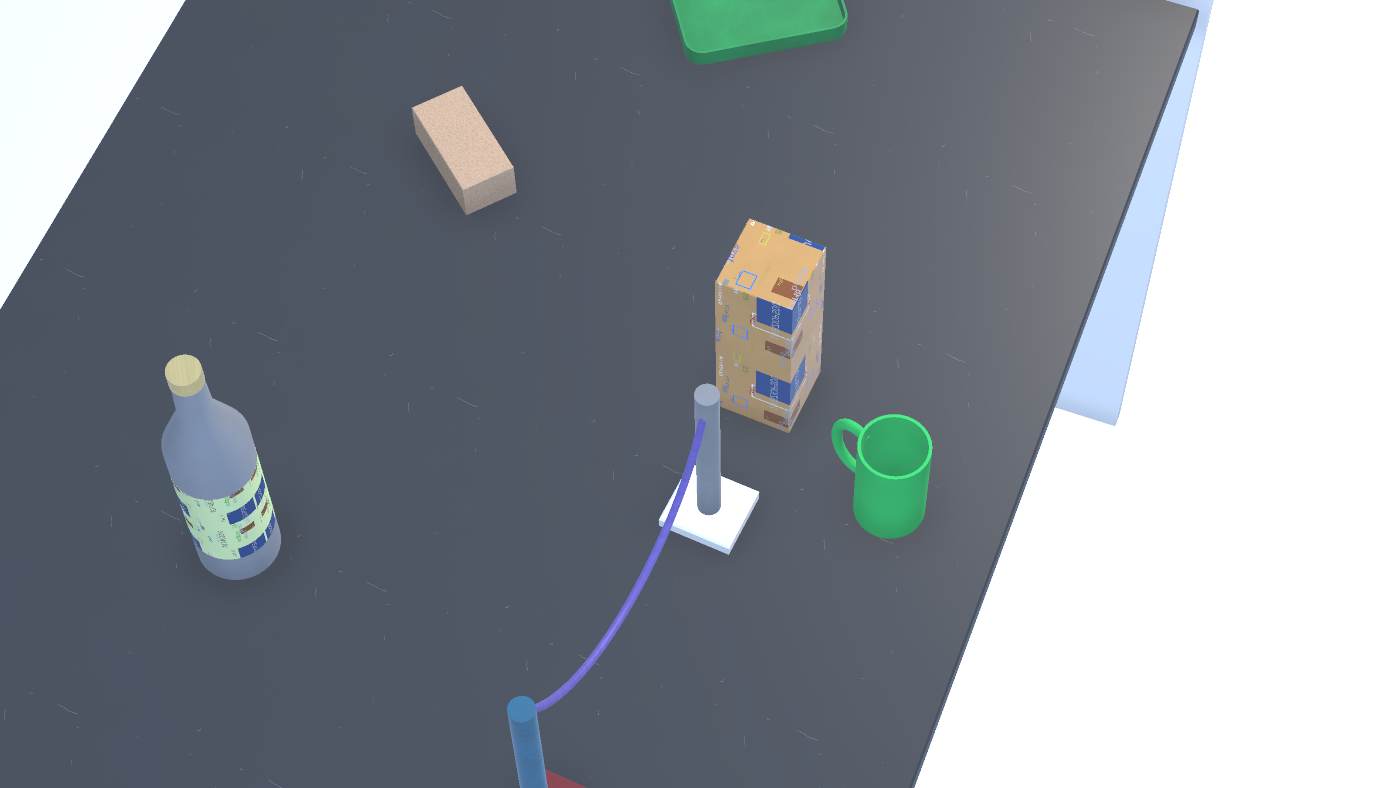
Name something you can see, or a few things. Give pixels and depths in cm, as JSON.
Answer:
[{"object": "box", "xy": [464, 150], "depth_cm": 274.2}, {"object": "mug", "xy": [887, 472], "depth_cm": 259.4}]

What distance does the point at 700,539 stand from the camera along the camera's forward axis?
8.408 feet

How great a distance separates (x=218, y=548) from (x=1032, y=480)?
52.77 inches

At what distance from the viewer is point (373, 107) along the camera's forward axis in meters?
2.82

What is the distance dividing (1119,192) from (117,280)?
96.9 centimetres

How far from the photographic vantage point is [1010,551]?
3500 millimetres

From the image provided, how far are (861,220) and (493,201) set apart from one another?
14.05 inches

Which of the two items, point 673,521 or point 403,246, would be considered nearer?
point 673,521

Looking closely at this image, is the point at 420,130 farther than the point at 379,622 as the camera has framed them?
Yes

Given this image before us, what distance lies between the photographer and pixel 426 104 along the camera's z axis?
9.091 feet

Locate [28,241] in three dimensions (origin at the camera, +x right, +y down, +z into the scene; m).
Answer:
(-0.885, -0.201, 3.752)

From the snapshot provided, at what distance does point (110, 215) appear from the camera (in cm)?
276.2

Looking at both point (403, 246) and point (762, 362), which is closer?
point (762, 362)

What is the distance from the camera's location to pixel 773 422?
262.3 cm

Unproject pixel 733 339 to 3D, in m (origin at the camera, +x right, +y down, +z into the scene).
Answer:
(0.030, -0.048, 2.530)

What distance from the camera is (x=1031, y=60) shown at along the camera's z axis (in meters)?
2.84

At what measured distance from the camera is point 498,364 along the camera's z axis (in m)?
2.67

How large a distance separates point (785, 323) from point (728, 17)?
51.7cm
